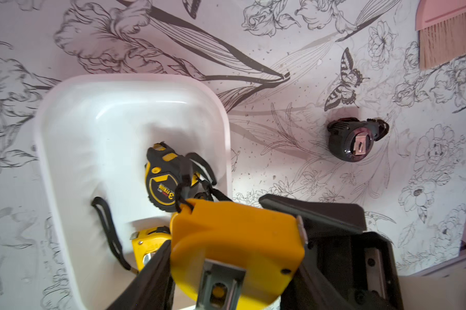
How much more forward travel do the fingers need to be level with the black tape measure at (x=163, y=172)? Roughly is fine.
10 cm ahead.
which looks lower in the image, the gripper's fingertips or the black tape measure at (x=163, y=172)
The gripper's fingertips are lower in the image.
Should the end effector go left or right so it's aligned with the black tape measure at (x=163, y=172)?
The black tape measure at (x=163, y=172)? left.
